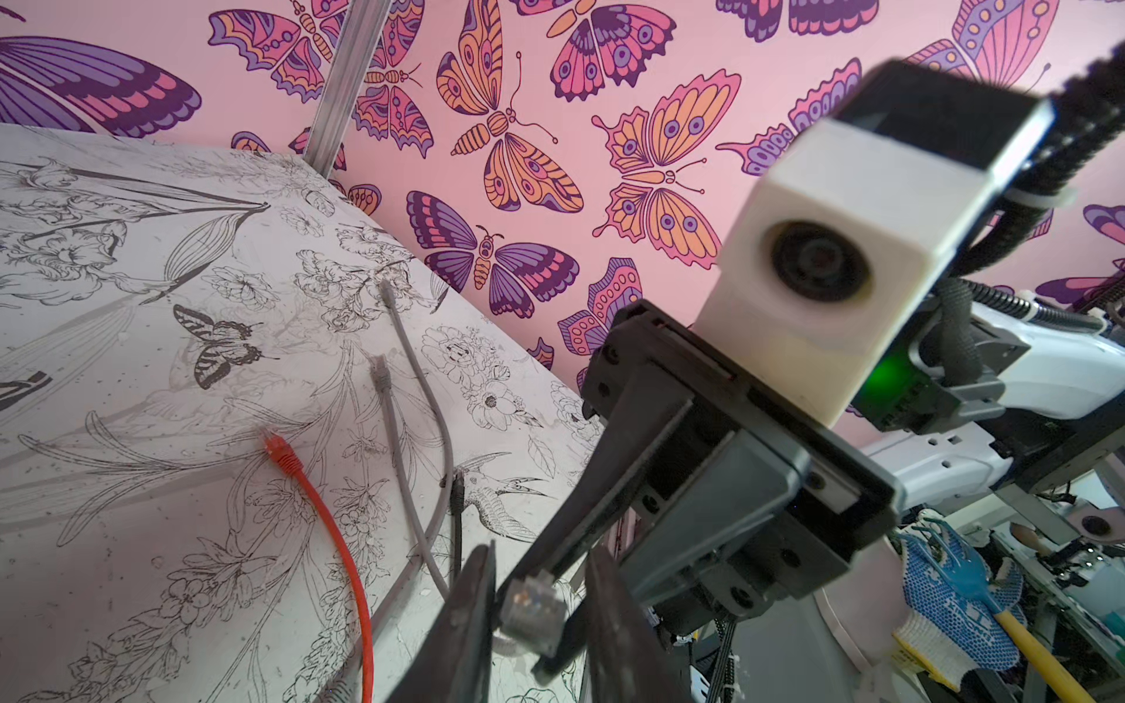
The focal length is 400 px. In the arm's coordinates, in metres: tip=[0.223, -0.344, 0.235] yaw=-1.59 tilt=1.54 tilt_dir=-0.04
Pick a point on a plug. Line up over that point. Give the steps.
Plug: pixel (531, 610)
Going straight down, the gripper lands at: (532, 576)
Offset right in the picture ≈ -0.006 m
Offset up in the picture ≈ -0.013 m
Picture right, in the arm's axes = (cos(yaw), sin(yaw)) = (cos(-1.59), sin(-1.59)) = (-0.019, -1.000)
Picture up, in the arm's axes = (-sin(yaw), cos(yaw)) = (1.000, -0.019)
Move = offset right × picture right + offset up × picture up = -0.006 × (-0.019, -1.000) + (-0.013) × (1.000, -0.019) = (-0.013, 0.006) m
Goal = tip + move = (0.223, -0.344) + (-0.013, 0.006) = (0.210, -0.338) m
Length of the move = √((-0.013)² + 0.006²) = 0.014 m
Already lined up (within 0.02 m)? 0.014 < 0.02, so yes
